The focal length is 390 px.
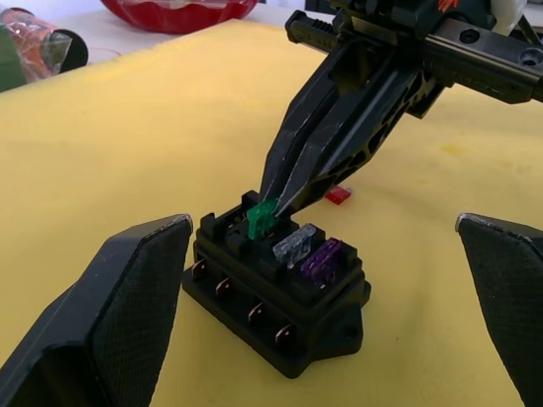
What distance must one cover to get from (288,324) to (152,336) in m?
0.075

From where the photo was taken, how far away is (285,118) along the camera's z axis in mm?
151

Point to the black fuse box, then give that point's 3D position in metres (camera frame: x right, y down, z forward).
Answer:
(268, 302), at (-0.002, 0.037, 0.146)

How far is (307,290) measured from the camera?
135 millimetres

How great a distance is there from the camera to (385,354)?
0.146 meters

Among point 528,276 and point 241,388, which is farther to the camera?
point 241,388

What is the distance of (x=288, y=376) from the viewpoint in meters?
0.137

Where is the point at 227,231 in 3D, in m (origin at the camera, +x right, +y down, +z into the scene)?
(-0.018, 0.011, 0.161)

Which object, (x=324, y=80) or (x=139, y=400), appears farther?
(x=324, y=80)

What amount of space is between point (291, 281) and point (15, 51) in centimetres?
34.7

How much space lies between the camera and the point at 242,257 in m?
0.150

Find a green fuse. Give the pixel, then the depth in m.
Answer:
(262, 219), 0.149 m

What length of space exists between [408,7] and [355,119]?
0.039 metres

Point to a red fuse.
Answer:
[339, 194]

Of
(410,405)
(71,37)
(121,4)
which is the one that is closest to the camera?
(410,405)

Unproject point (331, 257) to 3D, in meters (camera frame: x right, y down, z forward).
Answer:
(0.021, 0.020, 0.142)

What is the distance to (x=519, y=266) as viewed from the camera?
0.246 ft

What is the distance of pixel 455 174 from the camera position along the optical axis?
25.6 centimetres

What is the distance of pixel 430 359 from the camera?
0.473 ft

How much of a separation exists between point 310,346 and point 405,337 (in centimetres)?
4.1
